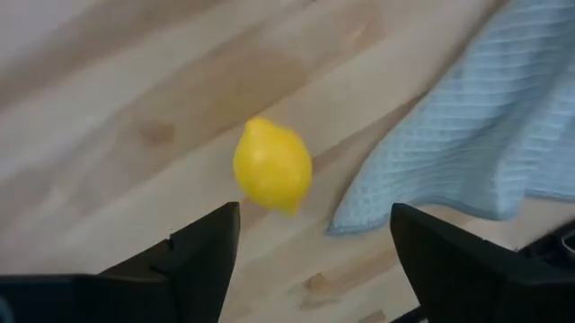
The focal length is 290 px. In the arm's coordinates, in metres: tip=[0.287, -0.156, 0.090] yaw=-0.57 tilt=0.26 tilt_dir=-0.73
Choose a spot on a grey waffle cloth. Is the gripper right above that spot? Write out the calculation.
Grey waffle cloth: at (467, 135)
Where the gripper would land: (285, 165)
Error right in the picture ≈ 0.130 m
Error up in the picture ≈ 0.003 m
Picture right, in the arm's axes = (cos(yaw), sin(yaw)) = (cos(-0.57), sin(-0.57)) = (0.842, -0.540)
Picture up, in the arm's axes = (-sin(yaw), cos(yaw)) = (0.540, 0.842)
Move = error right × picture right + error up × picture up = 0.130 × (0.842, -0.540) + 0.003 × (0.540, 0.842) = (0.111, -0.068) m
Target = tip + move = (0.287, -0.156) + (0.111, -0.068) = (0.398, -0.224) m
Length of the move = √(0.111² + (-0.068)²) = 0.130 m
Lined up (within 0.02 m)? 0.130 ≥ 0.02, so no
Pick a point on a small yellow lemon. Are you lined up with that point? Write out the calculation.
Small yellow lemon: at (271, 166)
Where the gripper would land: (285, 165)
Error right in the picture ≈ -0.007 m
Error up in the picture ≈ 0.000 m
Picture right, in the arm's axes = (cos(yaw), sin(yaw)) = (cos(-0.57), sin(-0.57)) = (0.842, -0.540)
Picture up, in the arm's axes = (-sin(yaw), cos(yaw)) = (0.540, 0.842)
Move = error right × picture right + error up × picture up = -0.007 × (0.842, -0.540) + 0.000 × (0.540, 0.842) = (-0.006, 0.004) m
Target = tip + move = (0.287, -0.156) + (-0.006, 0.004) = (0.281, -0.152) m
Length of the move = √((-0.006)² + 0.004²) = 0.007 m
Lined up (within 0.02 m)? 0.007 < 0.02, so yes
